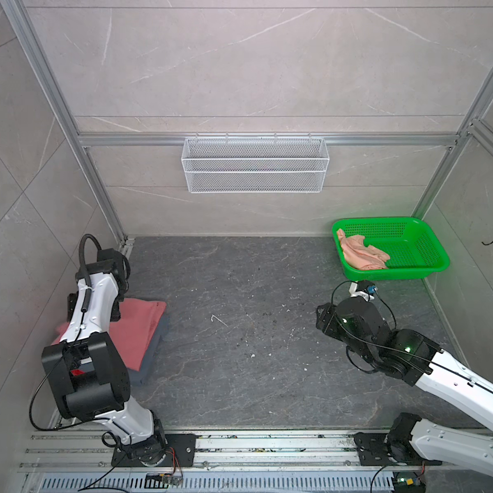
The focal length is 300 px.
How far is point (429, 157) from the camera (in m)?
1.005
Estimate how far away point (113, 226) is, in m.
1.207
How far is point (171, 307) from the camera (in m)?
1.020
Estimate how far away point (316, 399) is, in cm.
83.2
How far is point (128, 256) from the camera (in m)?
1.178
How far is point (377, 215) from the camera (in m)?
1.187
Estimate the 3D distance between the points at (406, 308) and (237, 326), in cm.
58.3
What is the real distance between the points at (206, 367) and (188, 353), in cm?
7.2
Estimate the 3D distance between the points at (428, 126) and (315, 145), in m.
0.348
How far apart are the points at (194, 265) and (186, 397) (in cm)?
47.6
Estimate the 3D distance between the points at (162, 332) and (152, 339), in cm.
5.6
